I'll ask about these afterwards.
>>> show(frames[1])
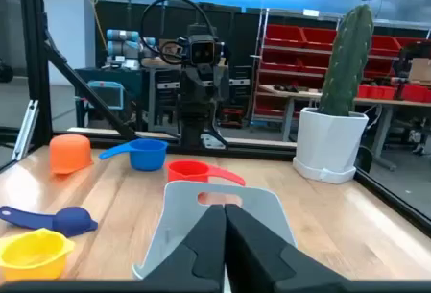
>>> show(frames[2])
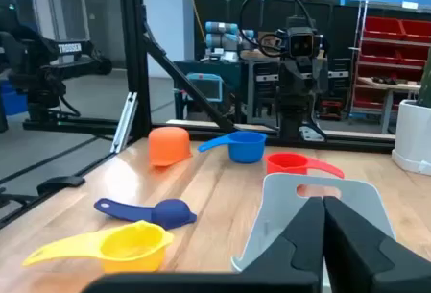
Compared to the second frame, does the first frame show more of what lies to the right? yes
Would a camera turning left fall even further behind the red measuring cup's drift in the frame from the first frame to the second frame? yes
